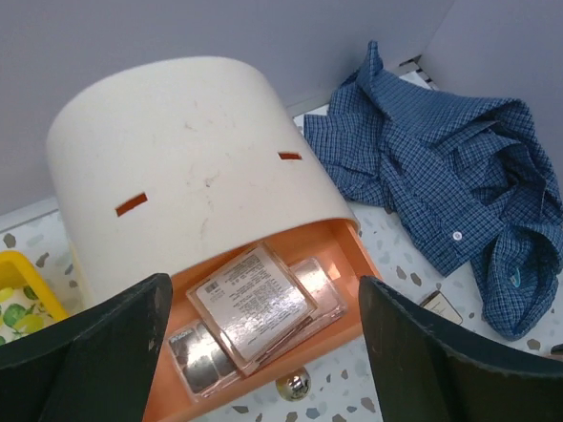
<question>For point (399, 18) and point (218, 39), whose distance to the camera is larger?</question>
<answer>Point (399, 18) lies farther out.</answer>
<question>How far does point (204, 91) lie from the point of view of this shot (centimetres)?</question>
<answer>I'd say 27.6cm.</answer>
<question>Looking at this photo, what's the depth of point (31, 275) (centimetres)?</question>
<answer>It's 37.1cm away.</answer>
